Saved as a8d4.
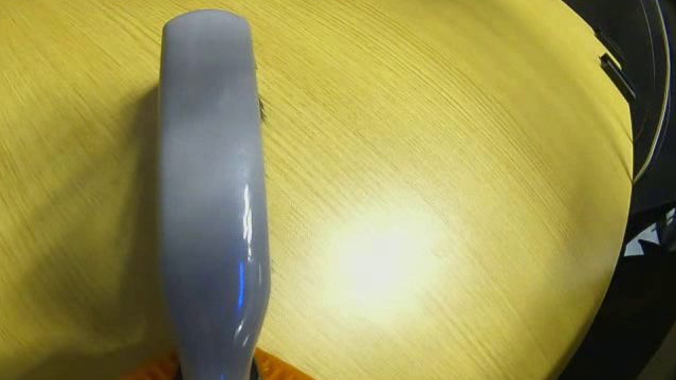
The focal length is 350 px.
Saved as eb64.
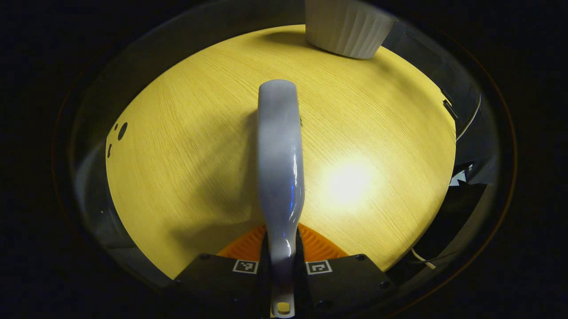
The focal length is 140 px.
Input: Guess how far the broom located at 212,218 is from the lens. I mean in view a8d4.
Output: roughly 9 centimeters
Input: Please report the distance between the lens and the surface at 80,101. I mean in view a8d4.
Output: roughly 14 centimeters
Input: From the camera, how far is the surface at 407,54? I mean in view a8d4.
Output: roughly 23 centimeters
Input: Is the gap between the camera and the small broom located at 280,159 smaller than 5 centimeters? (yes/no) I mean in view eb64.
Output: no
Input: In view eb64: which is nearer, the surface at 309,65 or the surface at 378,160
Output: the surface at 378,160
